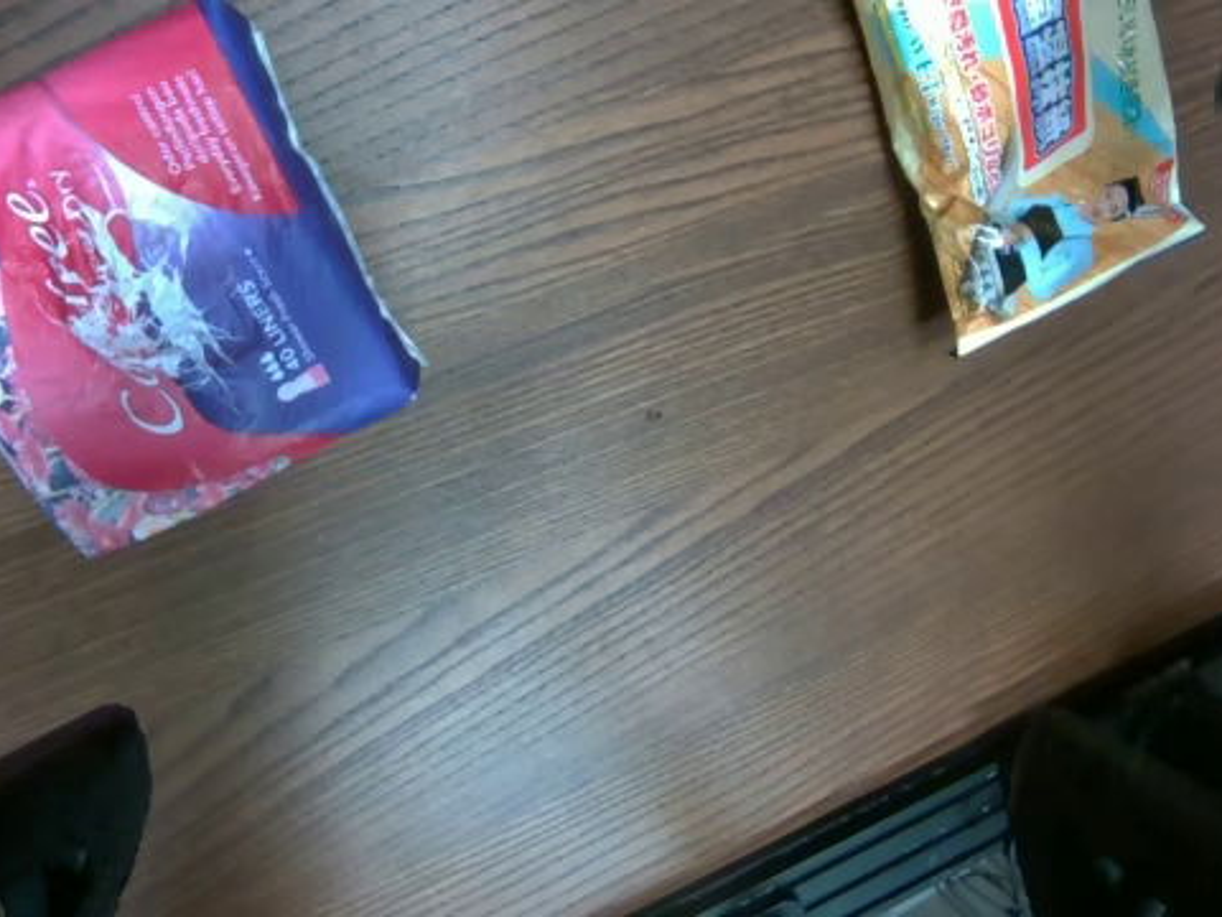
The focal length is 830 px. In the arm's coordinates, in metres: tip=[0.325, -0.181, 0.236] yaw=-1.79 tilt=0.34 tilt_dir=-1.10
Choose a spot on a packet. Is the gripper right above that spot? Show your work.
Packet: at (1024, 80)
Where the gripper would land: (397, 400)
Gap right in the picture ≈ 0.244 m
Gap up in the picture ≈ 0.126 m
Picture right, in the arm's axes = (cos(yaw), sin(yaw)) = (cos(-1.79), sin(-1.79)) = (-0.217, -0.976)
Picture up, in the arm's axes = (-sin(yaw), cos(yaw)) = (0.976, -0.217)
Move = gap right × picture right + gap up × picture up = 0.244 × (-0.217, -0.976) + 0.126 × (0.976, -0.217) = (0.070, -0.265) m
New position = tip + move = (0.325, -0.181) + (0.070, -0.265) = (0.395, -0.446) m
Distance to move = √(0.070² + (-0.265)²) = 0.274 m
Lined up (within 0.02 m)? 0.274 ≥ 0.02, so no
